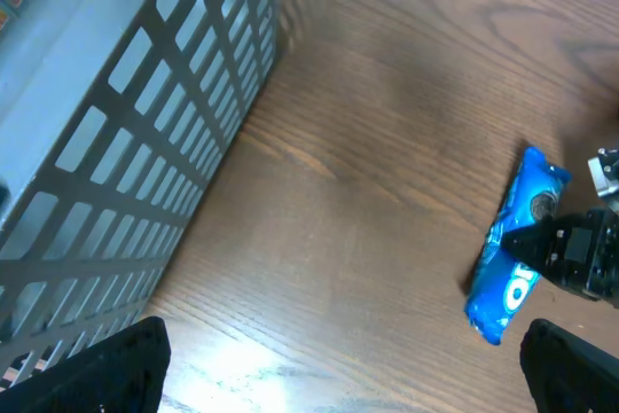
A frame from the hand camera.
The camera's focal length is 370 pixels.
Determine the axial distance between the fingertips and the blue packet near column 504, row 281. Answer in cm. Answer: 20.7 centimeters more.
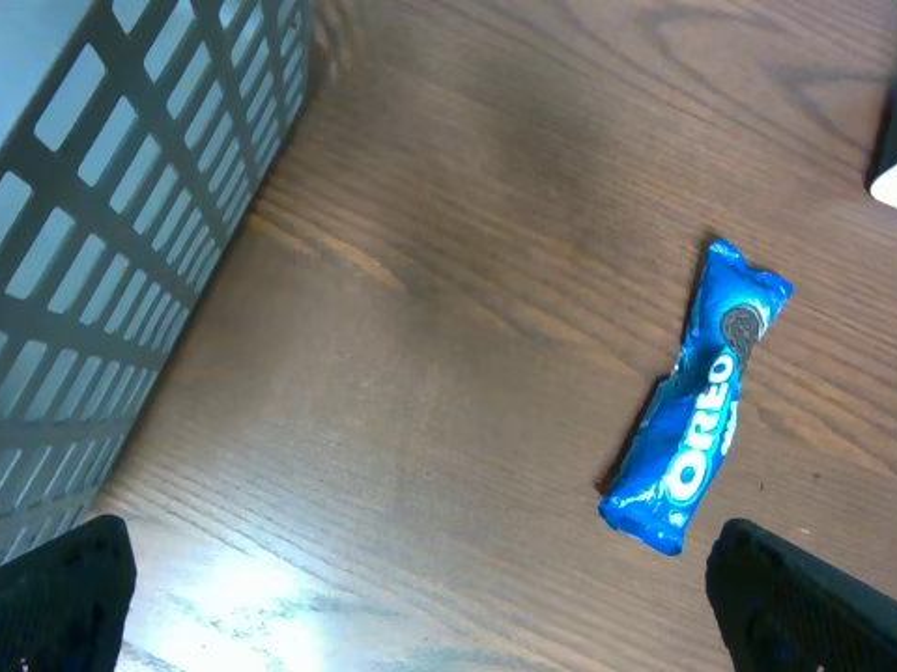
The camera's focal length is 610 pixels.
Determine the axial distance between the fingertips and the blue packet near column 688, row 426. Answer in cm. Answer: 21.6 centimeters more.
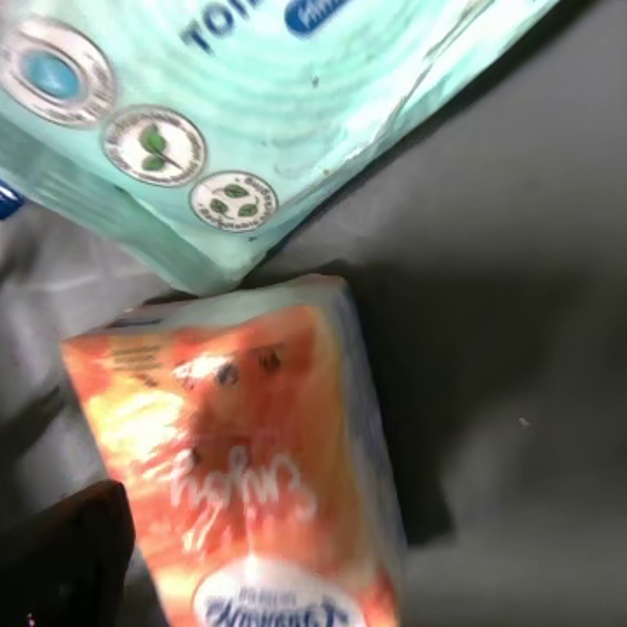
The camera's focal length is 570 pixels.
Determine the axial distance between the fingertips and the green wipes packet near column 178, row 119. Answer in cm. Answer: 1.4 centimeters more.
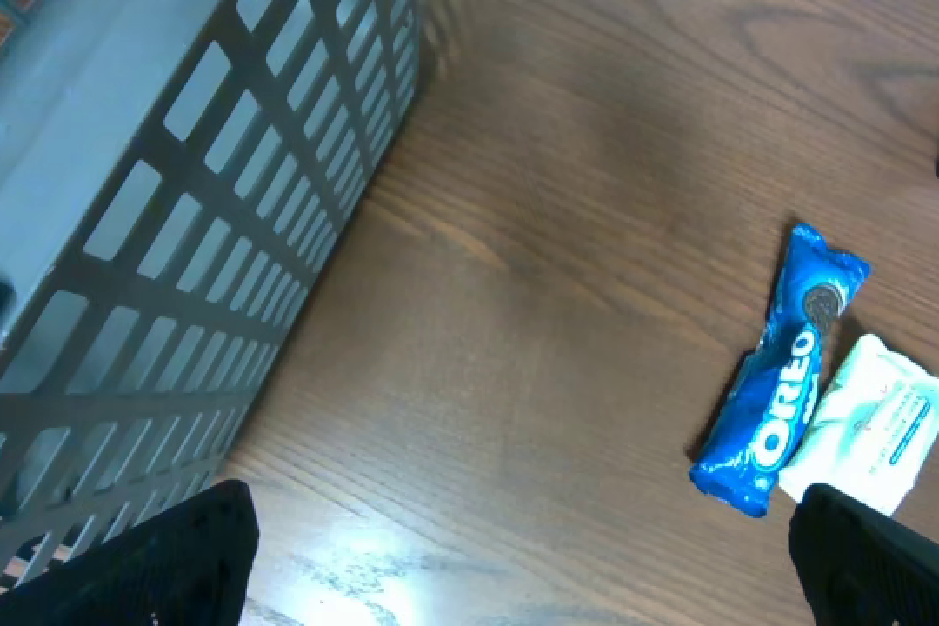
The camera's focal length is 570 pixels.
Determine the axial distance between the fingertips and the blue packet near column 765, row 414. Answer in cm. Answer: 21.0 centimeters more.
